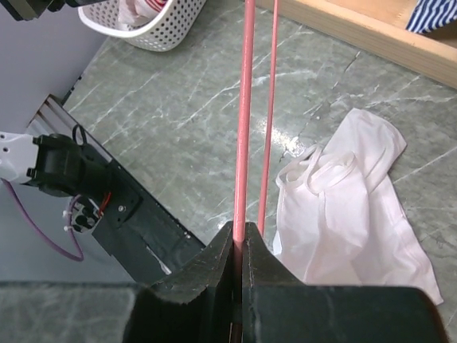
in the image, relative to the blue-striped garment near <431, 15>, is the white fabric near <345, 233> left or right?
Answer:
left
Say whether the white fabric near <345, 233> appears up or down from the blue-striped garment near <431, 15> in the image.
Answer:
down
